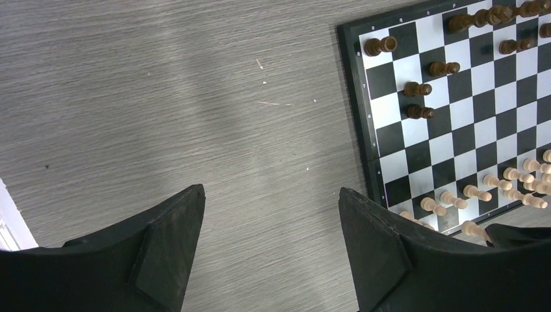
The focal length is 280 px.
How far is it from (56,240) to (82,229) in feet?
0.08

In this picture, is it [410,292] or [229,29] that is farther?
[229,29]

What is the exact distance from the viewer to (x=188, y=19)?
0.25 meters

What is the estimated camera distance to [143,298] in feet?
0.27

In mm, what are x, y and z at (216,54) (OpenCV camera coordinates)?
(-54, -94, 258)

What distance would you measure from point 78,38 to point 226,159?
6.34 inches

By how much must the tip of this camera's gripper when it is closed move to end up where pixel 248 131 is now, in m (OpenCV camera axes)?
(-0.024, -0.043, 0.133)

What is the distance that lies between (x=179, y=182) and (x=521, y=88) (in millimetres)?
408

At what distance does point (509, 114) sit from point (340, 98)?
0.715 feet

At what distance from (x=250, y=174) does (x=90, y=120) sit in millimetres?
154

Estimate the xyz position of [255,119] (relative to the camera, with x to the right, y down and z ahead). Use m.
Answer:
(-0.020, -0.037, 0.281)

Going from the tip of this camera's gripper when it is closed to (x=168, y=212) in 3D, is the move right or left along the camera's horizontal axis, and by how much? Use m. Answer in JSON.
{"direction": "left", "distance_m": 0.036}

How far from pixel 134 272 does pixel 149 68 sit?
215 mm

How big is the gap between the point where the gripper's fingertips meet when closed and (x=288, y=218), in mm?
176

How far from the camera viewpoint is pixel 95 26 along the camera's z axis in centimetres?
23.1

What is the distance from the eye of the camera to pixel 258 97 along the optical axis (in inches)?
10.89

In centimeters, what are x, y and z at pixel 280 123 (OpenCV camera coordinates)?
(0.5, -3.3, 28.8)

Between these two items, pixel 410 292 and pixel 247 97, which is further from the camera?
pixel 247 97

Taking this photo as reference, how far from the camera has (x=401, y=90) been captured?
0.967ft

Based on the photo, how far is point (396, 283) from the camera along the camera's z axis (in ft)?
0.26

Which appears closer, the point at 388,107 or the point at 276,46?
the point at 276,46

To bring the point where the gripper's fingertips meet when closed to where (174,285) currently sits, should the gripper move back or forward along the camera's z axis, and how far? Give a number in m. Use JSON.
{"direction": "back", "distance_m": 0.043}

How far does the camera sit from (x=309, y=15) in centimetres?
27.0

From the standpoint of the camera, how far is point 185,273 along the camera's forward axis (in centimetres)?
12.1

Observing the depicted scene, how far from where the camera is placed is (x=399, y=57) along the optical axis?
28.5cm

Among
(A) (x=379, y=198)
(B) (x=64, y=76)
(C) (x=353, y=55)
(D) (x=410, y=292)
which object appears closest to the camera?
(D) (x=410, y=292)

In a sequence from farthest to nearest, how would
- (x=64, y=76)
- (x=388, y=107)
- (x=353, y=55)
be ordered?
(x=388, y=107) → (x=353, y=55) → (x=64, y=76)
